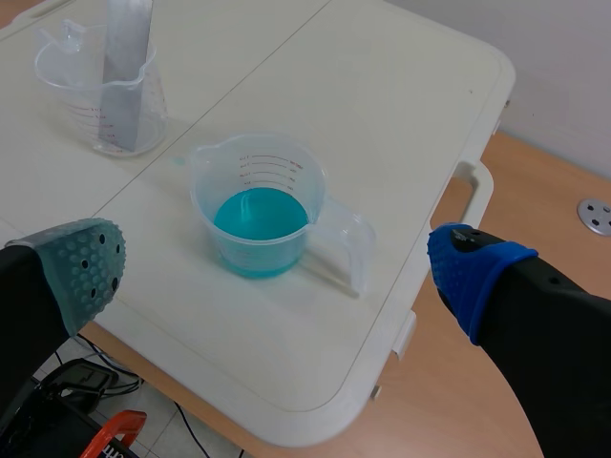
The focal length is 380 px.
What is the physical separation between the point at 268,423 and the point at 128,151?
26.7 cm

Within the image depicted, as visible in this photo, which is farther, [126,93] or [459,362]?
[459,362]

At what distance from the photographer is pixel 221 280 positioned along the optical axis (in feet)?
1.029

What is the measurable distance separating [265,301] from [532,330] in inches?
9.86

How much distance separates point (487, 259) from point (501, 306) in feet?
0.037

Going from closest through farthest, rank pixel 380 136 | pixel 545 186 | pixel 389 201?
pixel 389 201
pixel 380 136
pixel 545 186

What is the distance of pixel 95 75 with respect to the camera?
1.143 feet

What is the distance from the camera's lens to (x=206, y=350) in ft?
0.933

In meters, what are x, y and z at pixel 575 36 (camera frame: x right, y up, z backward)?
(0.414, 0.299, -0.578)

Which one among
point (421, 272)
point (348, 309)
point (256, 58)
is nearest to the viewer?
point (348, 309)

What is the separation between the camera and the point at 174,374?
0.898 feet

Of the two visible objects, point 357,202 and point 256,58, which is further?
point 256,58

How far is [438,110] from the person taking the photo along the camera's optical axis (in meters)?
0.449

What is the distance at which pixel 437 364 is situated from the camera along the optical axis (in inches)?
19.18

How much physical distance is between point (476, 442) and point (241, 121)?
18.46 inches

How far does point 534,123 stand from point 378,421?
619 millimetres

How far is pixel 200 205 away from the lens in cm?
26.9

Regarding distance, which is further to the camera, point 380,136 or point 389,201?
point 380,136

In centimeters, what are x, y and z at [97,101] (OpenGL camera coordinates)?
(-16.7, 9.9, -29.0)

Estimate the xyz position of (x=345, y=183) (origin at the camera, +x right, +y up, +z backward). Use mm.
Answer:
(35, 44, -379)

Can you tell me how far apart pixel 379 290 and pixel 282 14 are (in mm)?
399

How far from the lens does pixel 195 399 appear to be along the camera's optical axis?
0.274 meters

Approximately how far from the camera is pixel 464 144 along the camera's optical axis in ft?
1.404
